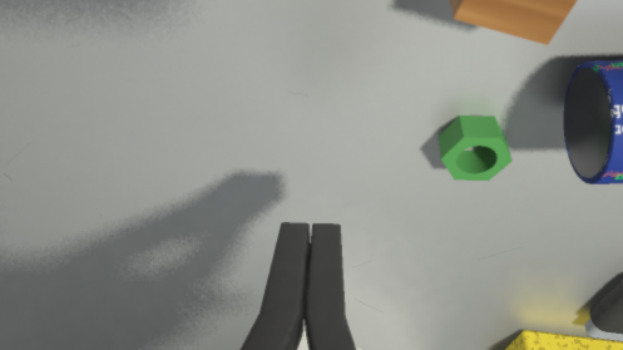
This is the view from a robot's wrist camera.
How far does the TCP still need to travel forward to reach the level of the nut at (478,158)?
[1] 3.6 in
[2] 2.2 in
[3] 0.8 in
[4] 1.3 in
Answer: [4] 1.3 in
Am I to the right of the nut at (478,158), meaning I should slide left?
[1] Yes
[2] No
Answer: [2] No
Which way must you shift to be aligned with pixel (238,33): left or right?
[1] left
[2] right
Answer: [1] left
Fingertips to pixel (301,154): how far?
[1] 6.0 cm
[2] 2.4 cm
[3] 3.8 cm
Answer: [3] 3.8 cm
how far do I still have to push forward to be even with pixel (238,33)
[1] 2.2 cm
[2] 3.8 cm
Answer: [2] 3.8 cm
